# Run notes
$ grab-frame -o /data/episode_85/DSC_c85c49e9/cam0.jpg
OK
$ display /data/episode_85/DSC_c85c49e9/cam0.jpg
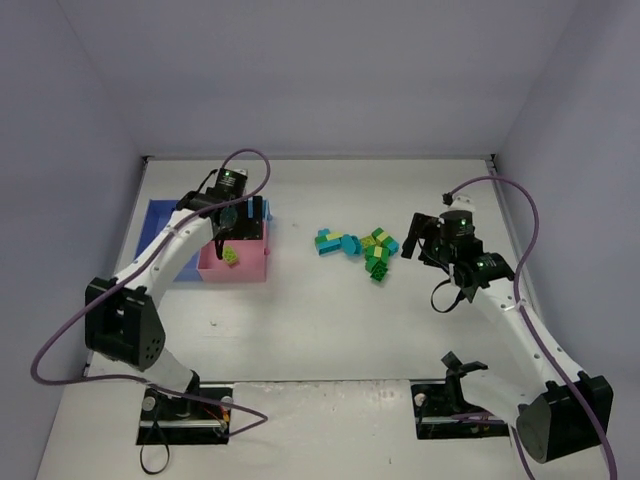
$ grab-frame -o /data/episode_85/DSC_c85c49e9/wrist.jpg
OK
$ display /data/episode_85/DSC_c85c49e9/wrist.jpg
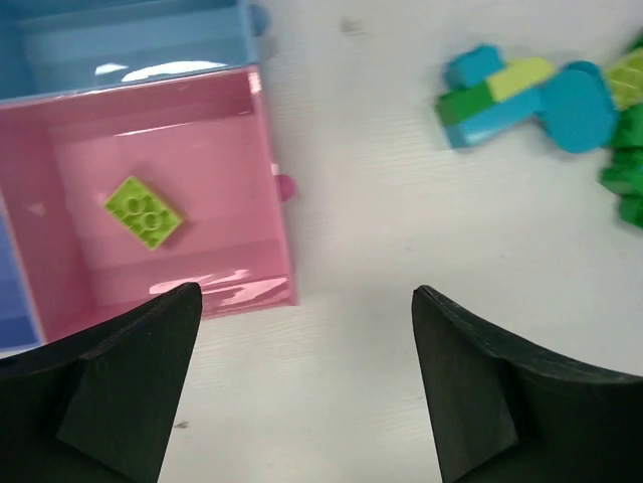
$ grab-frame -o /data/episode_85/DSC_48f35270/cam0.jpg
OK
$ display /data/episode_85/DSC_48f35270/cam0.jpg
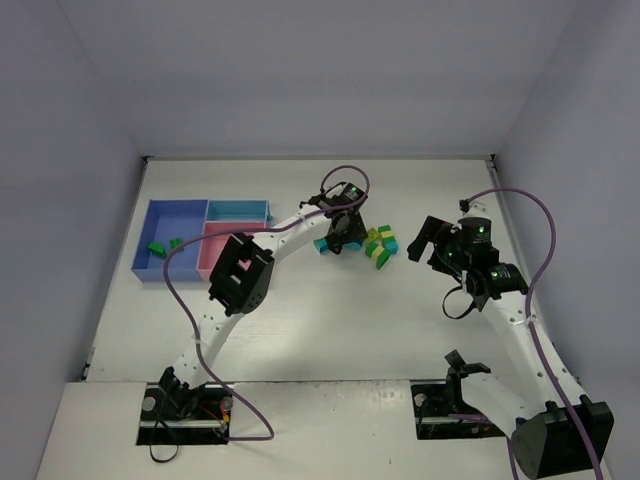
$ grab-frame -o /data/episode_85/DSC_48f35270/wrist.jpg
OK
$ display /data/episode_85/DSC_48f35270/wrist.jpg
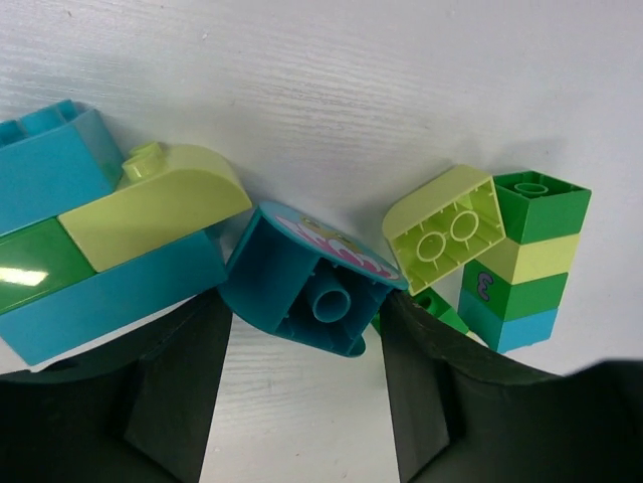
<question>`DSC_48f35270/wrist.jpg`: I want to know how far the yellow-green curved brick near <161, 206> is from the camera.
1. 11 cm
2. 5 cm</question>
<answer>1</answer>
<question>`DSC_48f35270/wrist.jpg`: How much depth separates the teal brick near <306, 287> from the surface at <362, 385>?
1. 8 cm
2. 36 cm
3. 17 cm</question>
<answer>1</answer>
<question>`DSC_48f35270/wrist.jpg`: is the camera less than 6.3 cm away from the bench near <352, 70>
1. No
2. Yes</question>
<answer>1</answer>
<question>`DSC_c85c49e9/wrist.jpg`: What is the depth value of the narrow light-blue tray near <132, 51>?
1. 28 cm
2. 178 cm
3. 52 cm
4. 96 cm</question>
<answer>1</answer>
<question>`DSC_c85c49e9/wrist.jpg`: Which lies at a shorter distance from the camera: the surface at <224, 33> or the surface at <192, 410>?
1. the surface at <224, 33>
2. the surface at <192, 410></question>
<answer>1</answer>
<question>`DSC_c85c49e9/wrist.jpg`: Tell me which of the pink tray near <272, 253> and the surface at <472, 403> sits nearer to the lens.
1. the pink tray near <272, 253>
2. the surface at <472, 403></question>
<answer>2</answer>
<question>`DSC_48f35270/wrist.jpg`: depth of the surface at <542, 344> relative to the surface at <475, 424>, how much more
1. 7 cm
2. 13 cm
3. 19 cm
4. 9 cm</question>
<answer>3</answer>
